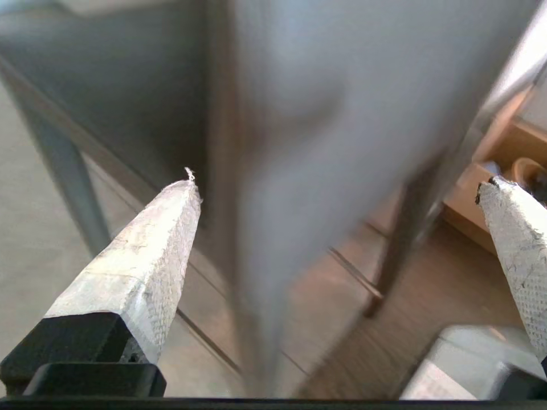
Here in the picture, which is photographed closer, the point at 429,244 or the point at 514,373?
the point at 514,373

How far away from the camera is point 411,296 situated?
2.873ft

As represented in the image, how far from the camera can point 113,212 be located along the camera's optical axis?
3.278 feet

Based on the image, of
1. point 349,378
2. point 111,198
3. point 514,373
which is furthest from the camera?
point 111,198

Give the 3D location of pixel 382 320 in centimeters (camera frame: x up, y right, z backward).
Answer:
(-26.8, 25.5, -83.0)

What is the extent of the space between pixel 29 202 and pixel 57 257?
8.09 inches

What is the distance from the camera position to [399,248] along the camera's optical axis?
62.7 centimetres

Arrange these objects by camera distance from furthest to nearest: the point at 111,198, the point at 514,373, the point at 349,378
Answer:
the point at 111,198 > the point at 349,378 > the point at 514,373

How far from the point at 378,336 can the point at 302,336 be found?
17.2 centimetres

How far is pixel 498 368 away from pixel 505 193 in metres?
0.500

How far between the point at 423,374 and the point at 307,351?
12.33 inches

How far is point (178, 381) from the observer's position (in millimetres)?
720

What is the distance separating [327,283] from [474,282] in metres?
0.398

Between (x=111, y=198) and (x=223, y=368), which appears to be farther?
(x=111, y=198)

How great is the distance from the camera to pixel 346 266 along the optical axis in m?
0.922

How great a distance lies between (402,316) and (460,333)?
0.309 meters

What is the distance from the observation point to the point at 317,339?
0.795 meters

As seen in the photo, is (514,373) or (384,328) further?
(384,328)

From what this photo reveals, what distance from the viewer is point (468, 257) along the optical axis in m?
0.974

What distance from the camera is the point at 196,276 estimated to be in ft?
2.926

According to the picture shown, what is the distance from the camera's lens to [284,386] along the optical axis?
0.729 m

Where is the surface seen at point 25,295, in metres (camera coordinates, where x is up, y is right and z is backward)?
(-0.190, -0.518, -0.819)

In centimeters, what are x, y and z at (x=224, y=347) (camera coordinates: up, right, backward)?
(-29.7, -9.9, -77.4)
